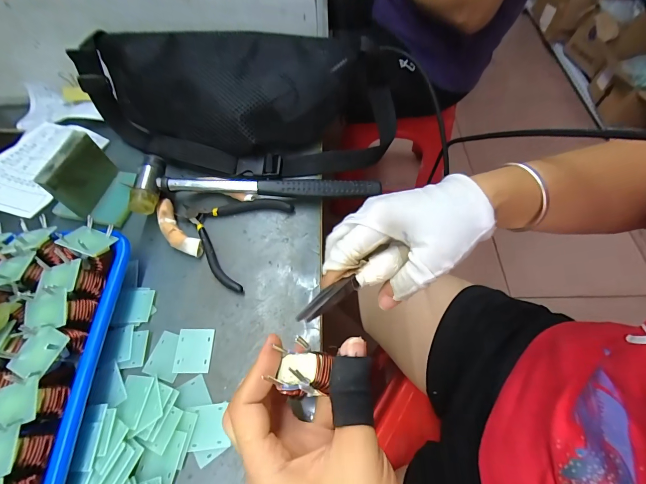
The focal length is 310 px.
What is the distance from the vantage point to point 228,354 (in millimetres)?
260

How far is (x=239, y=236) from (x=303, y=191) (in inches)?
3.17

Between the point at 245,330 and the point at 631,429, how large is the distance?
0.895 feet

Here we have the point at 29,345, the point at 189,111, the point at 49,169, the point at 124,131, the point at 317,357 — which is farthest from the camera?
the point at 124,131

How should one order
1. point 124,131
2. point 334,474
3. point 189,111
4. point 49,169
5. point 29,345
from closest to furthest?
point 334,474, point 29,345, point 49,169, point 189,111, point 124,131

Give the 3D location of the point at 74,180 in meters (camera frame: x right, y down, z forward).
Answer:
(-0.241, -0.060, 0.305)

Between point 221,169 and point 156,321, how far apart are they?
170mm

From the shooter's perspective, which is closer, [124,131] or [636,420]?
[636,420]

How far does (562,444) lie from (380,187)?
25.4 cm

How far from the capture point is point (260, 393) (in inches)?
6.97

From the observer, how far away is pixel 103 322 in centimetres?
25.1

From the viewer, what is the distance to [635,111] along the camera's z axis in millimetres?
1171

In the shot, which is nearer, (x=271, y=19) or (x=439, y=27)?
(x=271, y=19)

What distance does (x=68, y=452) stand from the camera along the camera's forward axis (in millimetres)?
210

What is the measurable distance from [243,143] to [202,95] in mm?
69

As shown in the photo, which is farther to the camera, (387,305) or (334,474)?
(387,305)

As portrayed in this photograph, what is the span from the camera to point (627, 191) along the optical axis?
0.821ft

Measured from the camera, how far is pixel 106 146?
397 mm

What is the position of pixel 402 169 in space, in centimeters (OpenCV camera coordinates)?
(35.1, -32.0, 138.5)

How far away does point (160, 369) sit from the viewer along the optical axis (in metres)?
0.255

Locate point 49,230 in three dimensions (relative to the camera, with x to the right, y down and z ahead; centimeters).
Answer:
(-24.7, -1.0, 28.4)

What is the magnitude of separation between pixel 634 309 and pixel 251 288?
1.315 m

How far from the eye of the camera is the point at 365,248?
0.740 feet
